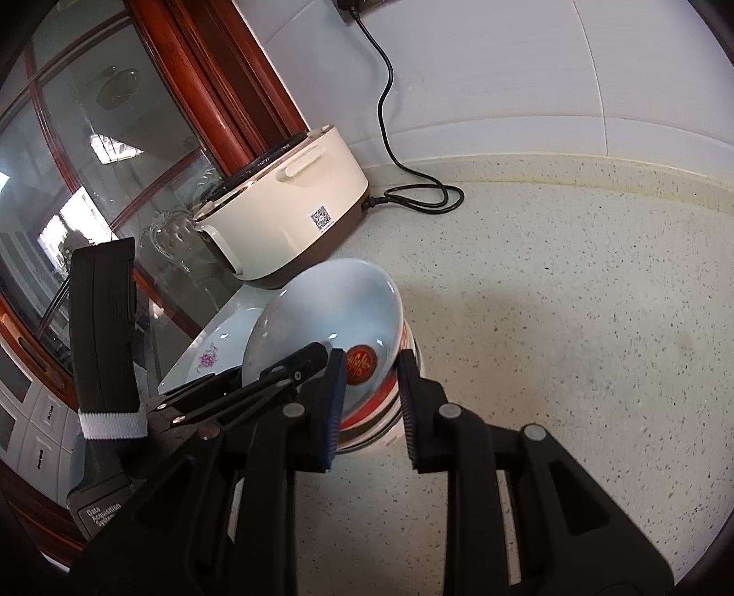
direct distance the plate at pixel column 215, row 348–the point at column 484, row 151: 17.8 inches
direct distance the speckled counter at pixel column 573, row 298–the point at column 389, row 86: 13.8 inches
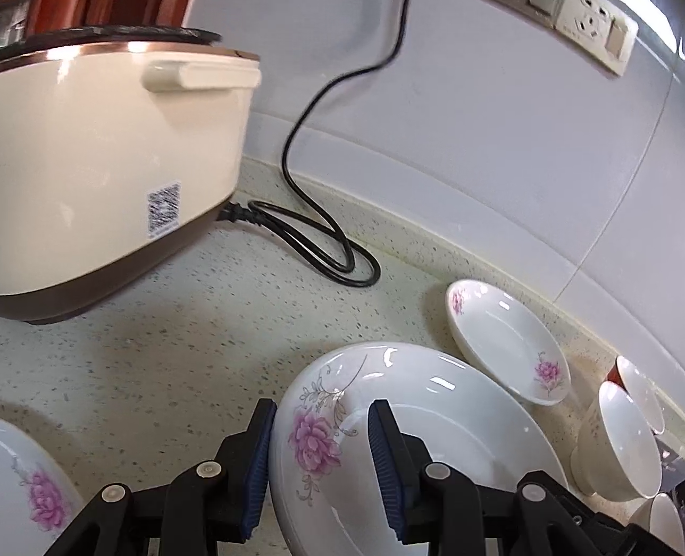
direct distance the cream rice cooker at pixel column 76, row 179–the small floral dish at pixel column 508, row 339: 14.1 inches
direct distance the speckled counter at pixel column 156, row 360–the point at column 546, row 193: 14.1 inches
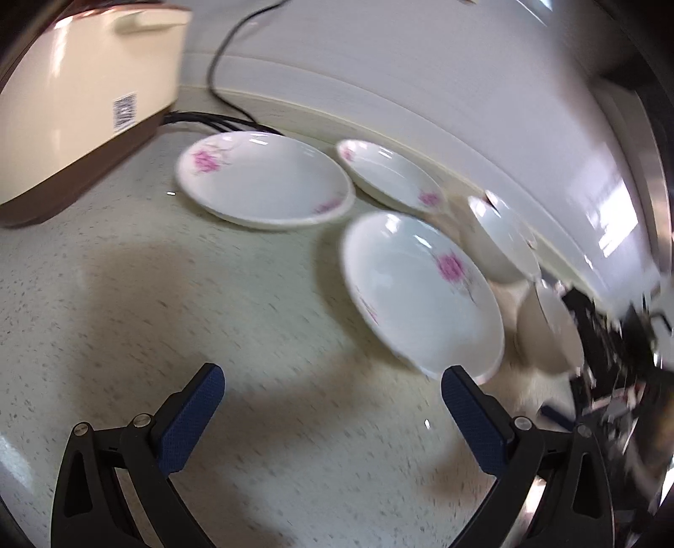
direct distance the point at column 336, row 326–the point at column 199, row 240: 4.1 inches
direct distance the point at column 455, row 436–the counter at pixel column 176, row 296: 7.5 inches
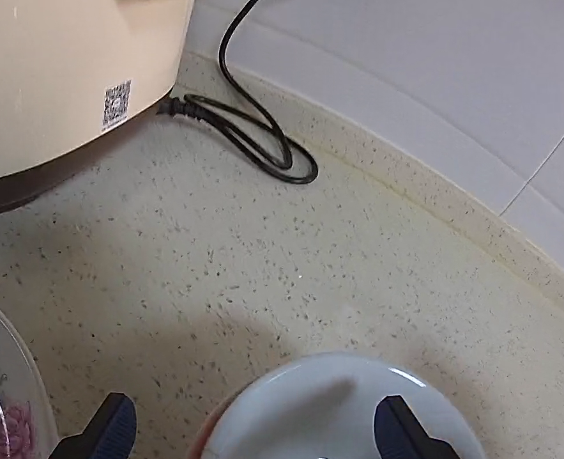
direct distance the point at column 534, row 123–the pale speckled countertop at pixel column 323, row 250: 10.2 inches
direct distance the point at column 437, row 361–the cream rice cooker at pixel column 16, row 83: 12.0 inches
